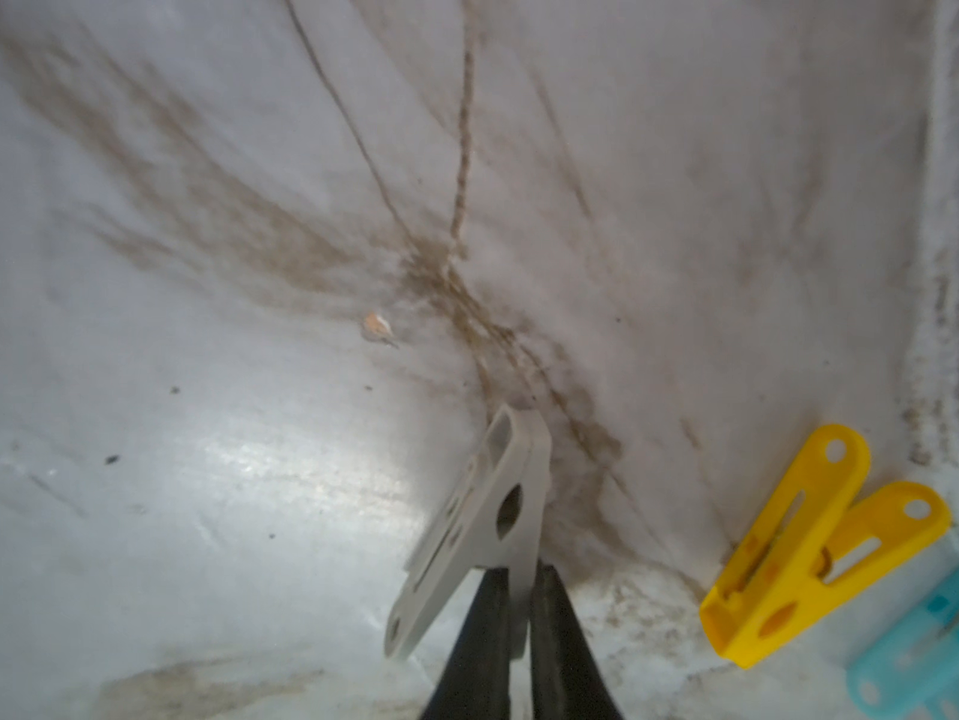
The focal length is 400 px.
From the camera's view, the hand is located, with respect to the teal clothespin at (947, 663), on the left.
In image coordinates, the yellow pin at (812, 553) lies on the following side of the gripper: right.
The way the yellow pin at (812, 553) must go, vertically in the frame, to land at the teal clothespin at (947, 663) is down.
